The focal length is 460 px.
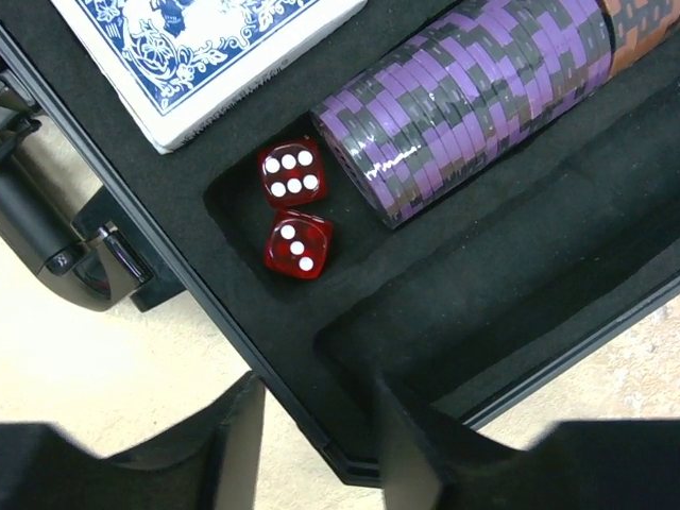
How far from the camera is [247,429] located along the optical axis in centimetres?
10.1

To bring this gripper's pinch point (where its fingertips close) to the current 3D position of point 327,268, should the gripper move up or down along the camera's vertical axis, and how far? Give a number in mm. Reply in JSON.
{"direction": "up", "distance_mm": 34}

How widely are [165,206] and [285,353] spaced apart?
5.4 cm

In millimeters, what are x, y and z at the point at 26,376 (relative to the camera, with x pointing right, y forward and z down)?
(-129, 182, 50)

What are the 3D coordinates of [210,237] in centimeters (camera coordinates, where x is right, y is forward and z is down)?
(-3.6, 12.6, -0.5)

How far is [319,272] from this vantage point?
13.6 cm

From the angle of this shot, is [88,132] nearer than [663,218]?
Yes

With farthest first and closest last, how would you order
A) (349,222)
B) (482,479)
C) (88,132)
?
(349,222) → (88,132) → (482,479)

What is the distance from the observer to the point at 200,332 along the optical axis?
18.5 cm

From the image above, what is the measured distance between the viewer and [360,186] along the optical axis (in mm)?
125

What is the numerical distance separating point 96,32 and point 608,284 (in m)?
0.160

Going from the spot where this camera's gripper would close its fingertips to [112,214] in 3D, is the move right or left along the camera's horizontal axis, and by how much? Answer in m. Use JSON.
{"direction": "left", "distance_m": 0.056}

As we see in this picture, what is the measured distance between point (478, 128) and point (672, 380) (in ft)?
0.563

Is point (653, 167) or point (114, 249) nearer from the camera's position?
point (114, 249)

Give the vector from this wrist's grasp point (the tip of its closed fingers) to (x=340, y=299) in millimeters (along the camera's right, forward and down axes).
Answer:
(7, -12, -25)

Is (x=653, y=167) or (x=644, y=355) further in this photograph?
(x=644, y=355)

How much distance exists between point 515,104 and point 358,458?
0.112m

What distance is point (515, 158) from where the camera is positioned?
129mm

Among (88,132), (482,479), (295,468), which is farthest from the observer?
(295,468)

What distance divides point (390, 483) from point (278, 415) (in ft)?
0.330

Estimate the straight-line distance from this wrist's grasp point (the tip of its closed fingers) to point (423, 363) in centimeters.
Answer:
4.0

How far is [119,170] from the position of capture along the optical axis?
0.121 m

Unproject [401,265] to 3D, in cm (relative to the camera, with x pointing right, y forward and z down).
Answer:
(1.7, 13.3, 0.3)

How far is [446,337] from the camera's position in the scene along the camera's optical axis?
16.2 cm

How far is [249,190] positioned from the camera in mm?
138

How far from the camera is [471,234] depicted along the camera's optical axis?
156mm

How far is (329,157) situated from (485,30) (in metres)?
0.052
